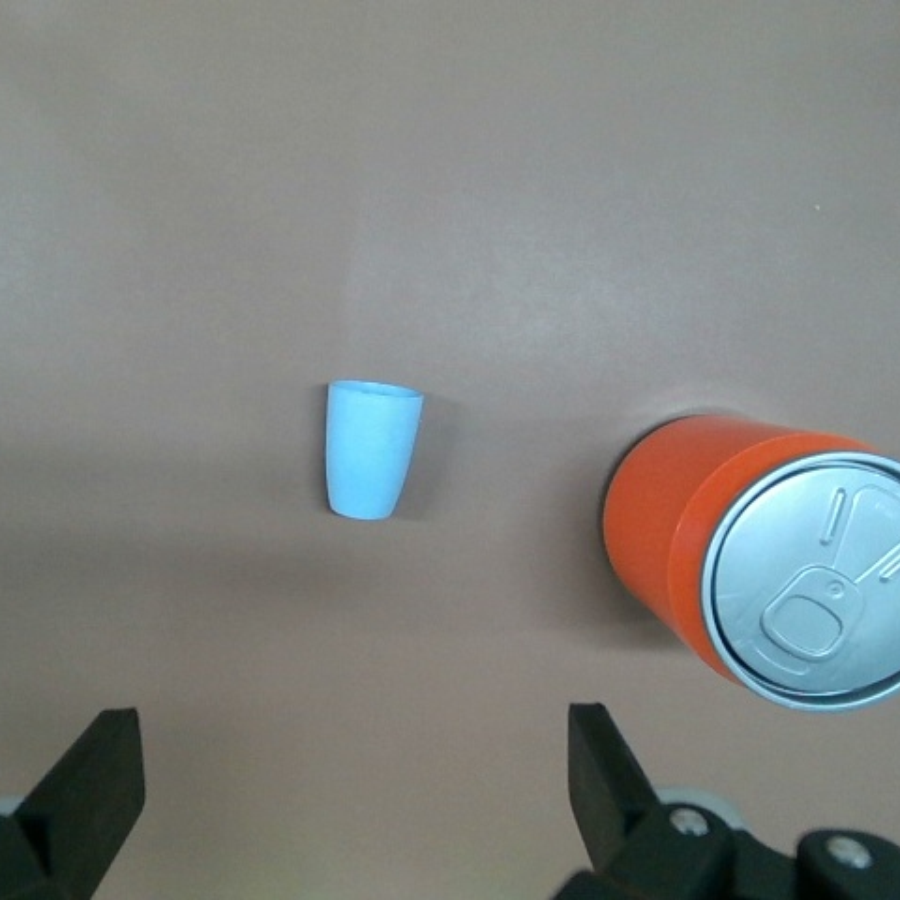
[request] Tell me the along-axis distance from the gripper's tips to the light-blue cup. Tell me briefly.
[reply] Looks like 41.3 centimeters.
[request] How far laterally do the gripper fingers have to travel to be aligned with the can? Tell me briefly.
[reply] Around 25.5 centimeters right.
[request] How far forward until the jaws are level with the can? Tell me briefly.
[reply] 27.0 centimeters.
